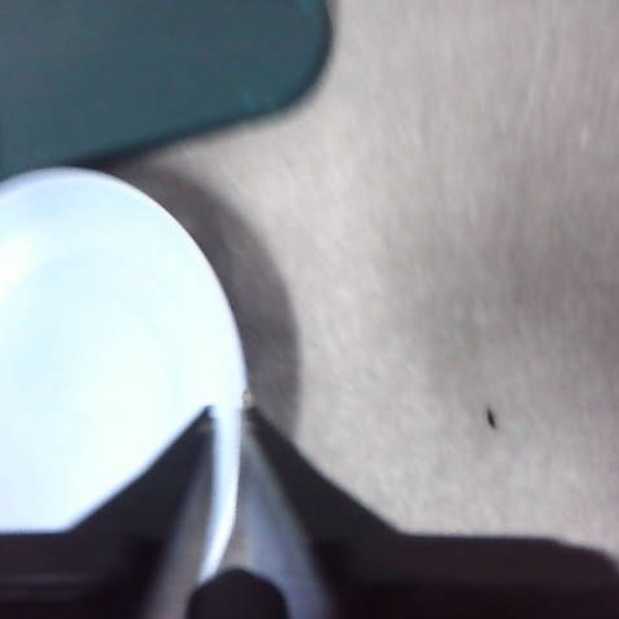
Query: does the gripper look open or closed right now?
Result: it looks closed, with its fingertips pinching the rim of a pale round dish.
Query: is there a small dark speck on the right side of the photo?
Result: yes, there's a tiny dark speck on the surface there.
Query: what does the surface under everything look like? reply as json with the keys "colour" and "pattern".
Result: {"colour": "light greyish beige", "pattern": "mostly plain"}
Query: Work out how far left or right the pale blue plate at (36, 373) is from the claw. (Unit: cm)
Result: 8.5 cm left
